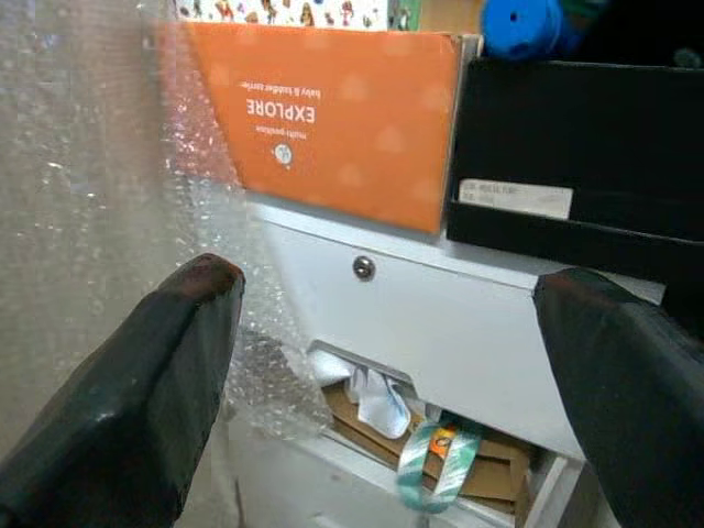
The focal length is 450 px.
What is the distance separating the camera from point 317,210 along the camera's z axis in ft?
1.205

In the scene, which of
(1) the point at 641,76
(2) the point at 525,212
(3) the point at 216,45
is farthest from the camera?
(3) the point at 216,45

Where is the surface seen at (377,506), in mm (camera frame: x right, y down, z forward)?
(30, 286, 513)

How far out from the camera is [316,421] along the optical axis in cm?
48.3

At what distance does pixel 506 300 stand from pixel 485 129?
12.7 cm

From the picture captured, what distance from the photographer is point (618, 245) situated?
26.5 cm

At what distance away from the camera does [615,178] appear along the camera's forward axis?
9.87 inches

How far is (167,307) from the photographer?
7.1cm

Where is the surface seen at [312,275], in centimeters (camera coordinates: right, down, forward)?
(-3.5, 1.5, 40.1)

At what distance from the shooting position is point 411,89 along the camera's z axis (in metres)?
0.287

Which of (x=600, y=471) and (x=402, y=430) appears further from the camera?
(x=402, y=430)

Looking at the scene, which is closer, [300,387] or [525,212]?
[525,212]

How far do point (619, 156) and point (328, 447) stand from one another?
16.48 inches

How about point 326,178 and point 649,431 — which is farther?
point 326,178

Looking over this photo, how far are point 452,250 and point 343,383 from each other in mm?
212

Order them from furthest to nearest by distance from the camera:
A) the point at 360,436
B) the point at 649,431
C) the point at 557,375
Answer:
the point at 360,436 > the point at 557,375 > the point at 649,431

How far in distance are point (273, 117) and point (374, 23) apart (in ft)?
0.328

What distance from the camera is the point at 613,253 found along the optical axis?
269 millimetres

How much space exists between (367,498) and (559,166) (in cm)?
43.1

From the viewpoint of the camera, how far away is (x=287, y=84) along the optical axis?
0.325 m

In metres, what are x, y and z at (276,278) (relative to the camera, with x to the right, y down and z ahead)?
(-0.070, 0.019, 0.417)

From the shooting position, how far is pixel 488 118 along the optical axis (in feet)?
0.881

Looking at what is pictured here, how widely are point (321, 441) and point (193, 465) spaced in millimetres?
469
